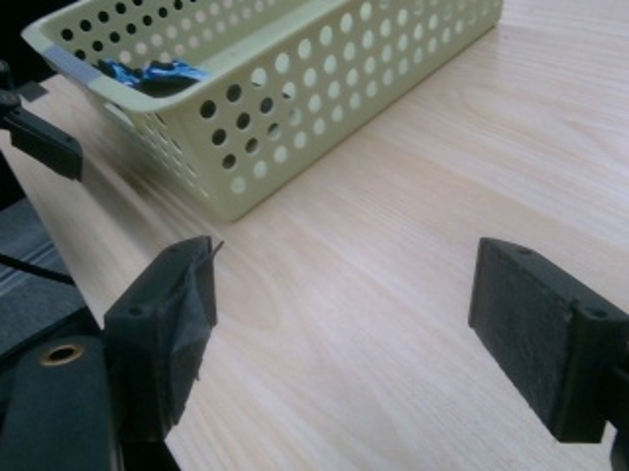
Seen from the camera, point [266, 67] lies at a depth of 19.9 centimeters.
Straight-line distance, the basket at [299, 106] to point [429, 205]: 8.6 centimeters.
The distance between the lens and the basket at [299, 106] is 22.7 centimeters.
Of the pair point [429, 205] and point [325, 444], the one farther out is point [429, 205].
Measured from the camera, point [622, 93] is 25.2 centimeters away.
